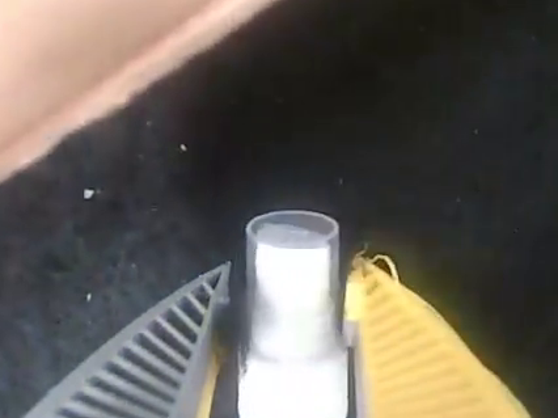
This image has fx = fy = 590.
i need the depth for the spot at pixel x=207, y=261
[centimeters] 13.4
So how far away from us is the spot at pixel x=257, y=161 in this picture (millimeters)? 126
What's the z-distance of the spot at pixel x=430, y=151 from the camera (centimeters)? 12.4
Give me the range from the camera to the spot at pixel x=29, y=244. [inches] 5.2
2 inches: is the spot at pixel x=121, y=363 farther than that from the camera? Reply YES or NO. YES
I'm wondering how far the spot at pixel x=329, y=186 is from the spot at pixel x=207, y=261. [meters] 0.032
